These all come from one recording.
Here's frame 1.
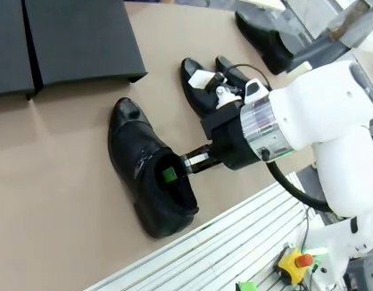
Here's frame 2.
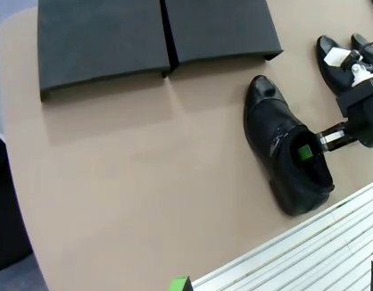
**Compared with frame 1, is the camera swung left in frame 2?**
yes

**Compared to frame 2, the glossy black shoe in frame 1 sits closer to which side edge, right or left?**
left

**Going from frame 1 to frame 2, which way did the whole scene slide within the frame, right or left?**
right

